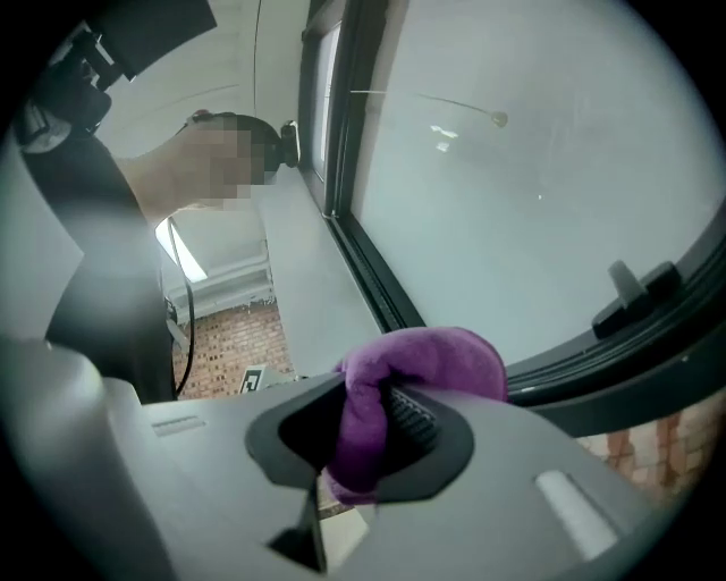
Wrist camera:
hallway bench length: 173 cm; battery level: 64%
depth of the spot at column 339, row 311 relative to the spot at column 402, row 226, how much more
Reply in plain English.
8.4 centimetres behind.

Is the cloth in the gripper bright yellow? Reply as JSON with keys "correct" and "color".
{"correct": false, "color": "purple"}

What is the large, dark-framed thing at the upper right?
a window

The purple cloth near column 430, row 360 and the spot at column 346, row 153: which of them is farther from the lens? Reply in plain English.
The spot at column 346, row 153 lies farther out.

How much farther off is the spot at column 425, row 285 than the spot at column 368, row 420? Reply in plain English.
The spot at column 425, row 285 sits 34.6 centimetres further back.

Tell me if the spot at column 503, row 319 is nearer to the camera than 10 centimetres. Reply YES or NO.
NO

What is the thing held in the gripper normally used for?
wiping or cleaning surfaces

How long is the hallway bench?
173 cm

